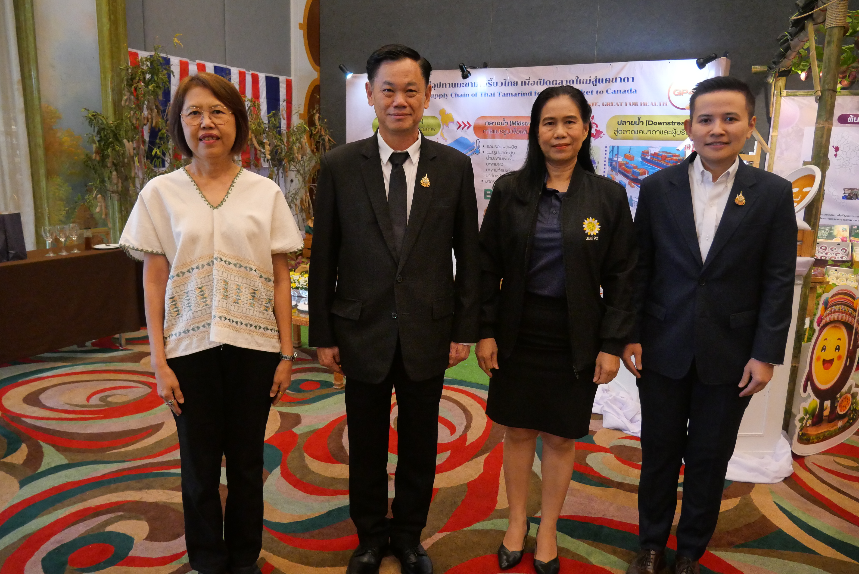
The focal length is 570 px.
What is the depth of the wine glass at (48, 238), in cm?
390.0
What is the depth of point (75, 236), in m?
4.130
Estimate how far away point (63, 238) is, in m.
3.991
